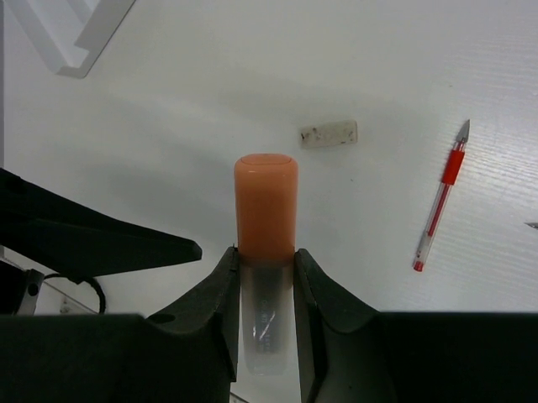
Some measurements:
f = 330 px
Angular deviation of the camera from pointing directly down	26 degrees
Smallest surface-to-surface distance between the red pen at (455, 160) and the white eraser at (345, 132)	8cm
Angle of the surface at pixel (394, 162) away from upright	90 degrees
